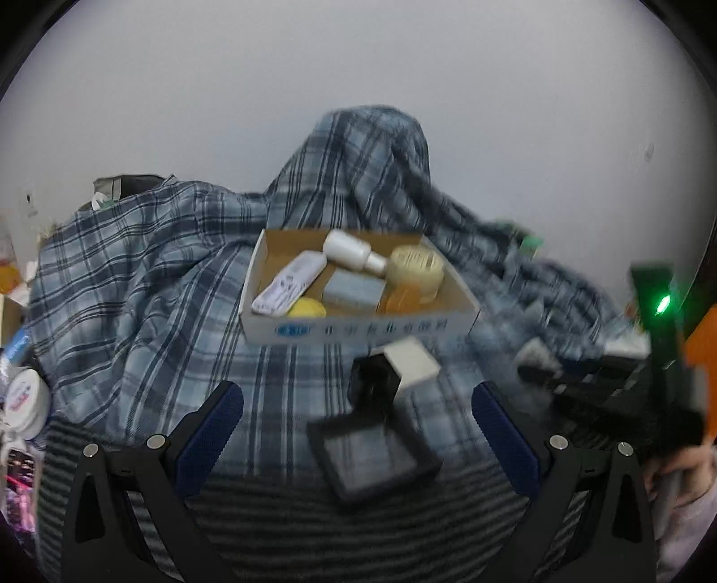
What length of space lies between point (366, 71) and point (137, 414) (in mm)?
598

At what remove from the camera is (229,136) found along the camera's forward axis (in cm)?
41.7

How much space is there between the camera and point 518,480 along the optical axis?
6.2cm

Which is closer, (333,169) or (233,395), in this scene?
(233,395)

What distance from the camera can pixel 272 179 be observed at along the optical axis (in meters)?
0.493

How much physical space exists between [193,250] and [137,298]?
0.369 ft

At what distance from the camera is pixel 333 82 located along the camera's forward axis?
390mm

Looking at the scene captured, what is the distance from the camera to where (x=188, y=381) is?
0.202m

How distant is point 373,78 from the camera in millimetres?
393

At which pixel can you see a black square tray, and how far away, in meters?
(372, 453), 0.179 meters

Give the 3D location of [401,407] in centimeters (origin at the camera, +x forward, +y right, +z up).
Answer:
(21.6, 3.6, -8.8)

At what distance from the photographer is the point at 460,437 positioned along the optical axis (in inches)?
7.65

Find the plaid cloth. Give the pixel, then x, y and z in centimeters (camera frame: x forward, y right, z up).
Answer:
(148, 287), at (24.7, -23.8, 1.7)

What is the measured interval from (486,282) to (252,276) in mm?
328

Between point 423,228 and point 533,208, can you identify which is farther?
point 533,208

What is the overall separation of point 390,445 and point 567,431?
6.61 inches

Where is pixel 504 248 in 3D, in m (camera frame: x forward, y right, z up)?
(0.394, 0.237, 0.087)

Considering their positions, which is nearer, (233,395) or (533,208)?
(233,395)

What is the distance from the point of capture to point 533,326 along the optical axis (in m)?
0.295
